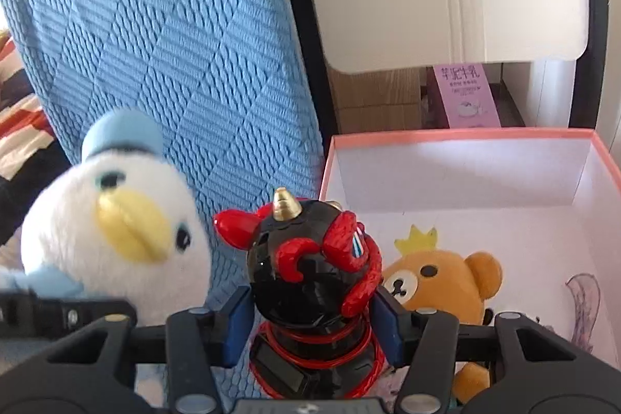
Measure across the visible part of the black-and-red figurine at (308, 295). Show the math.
Actual size ~ 3.9 cm
Edges: (257, 308), (380, 277)
Apparent size = sqrt((380 - 257)**2 + (308 - 277)**2) = 127 px
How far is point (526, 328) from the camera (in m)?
0.077
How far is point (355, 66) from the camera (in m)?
0.373
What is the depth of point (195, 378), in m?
0.064
